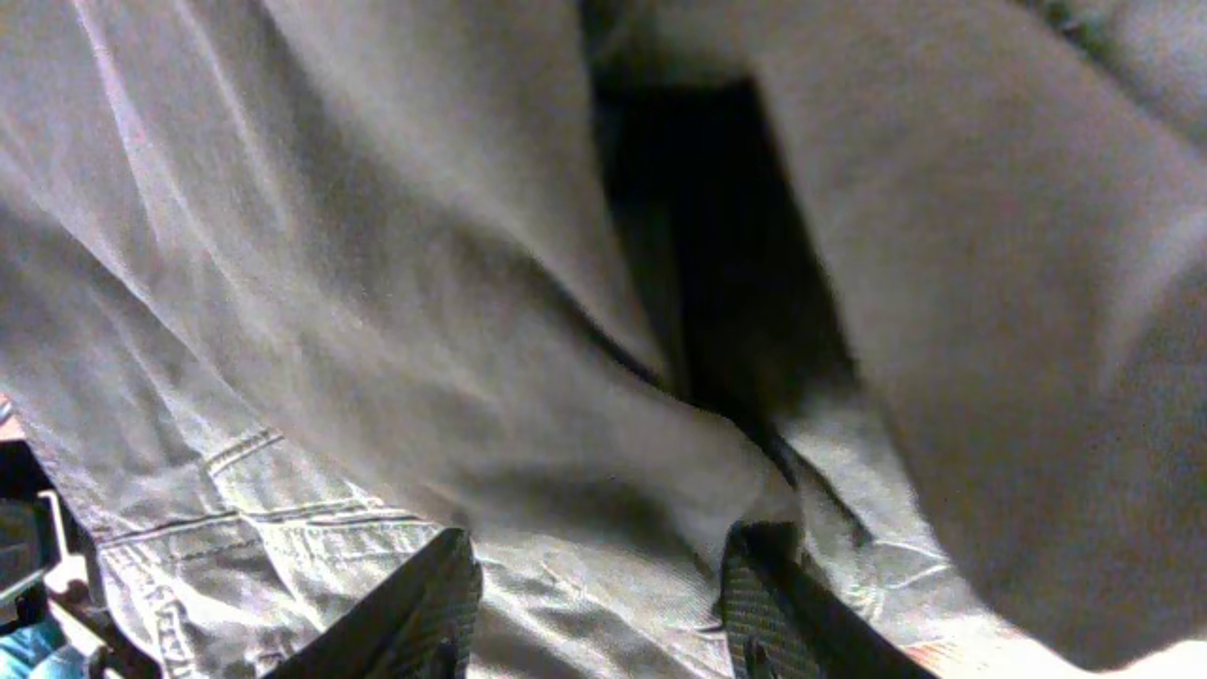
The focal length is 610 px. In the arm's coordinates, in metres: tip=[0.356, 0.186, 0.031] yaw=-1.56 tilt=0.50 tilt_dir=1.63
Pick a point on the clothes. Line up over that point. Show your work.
Clothes: at (378, 283)
Going straight down, the gripper lands at: (623, 525)
Error right in the picture ≈ -0.043 m
Error up in the picture ≈ 0.037 m
Picture right, in the arm's axes = (cos(yaw), sin(yaw)) = (cos(-1.56), sin(-1.56)) = (0.011, -1.000)
Picture up, in the arm's axes = (-sin(yaw), cos(yaw)) = (1.000, 0.011)
Move = error right * picture right + error up * picture up = -0.043 * (0.011, -1.000) + 0.037 * (1.000, 0.011) = (0.037, 0.043) m
New position = tip + move = (0.356, 0.186) + (0.037, 0.043) = (0.393, 0.229) m
Distance to move = sqrt(0.037^2 + 0.043^2) = 0.057 m
Lined up before the move (within 0.02 m)? 0.057 >= 0.02, so no
